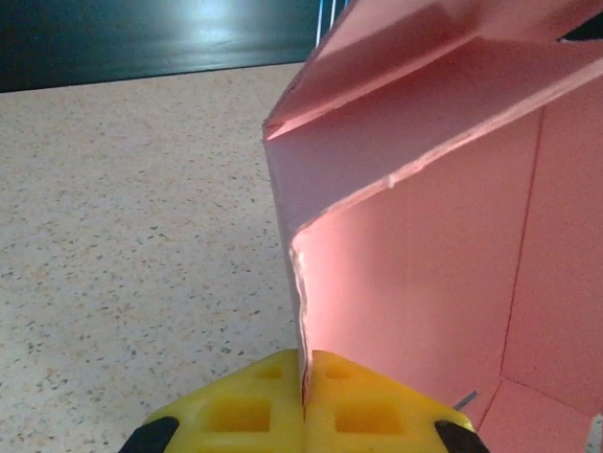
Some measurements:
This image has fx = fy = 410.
**Going by depth from the camera, is the spot at (42, 84) the nearer one relative to the spot at (21, 226)?
[1] Yes [2] No**
2

**Between the spot at (254, 355) and the spot at (271, 93), which is nearer the lens?
[1] the spot at (271, 93) [2] the spot at (254, 355)**
2

**Based on this photo, what's the distance between the spot at (223, 188) and the spot at (42, 84)?
[1] 26 centimetres [2] 15 centimetres**
1

**What's the depth of the spot at (223, 188) in this frame?
[1] 65 centimetres [2] 14 centimetres [3] 31 centimetres**
3

**The spot at (109, 80) further away than the spot at (106, 220)?
[1] No [2] Yes**
2

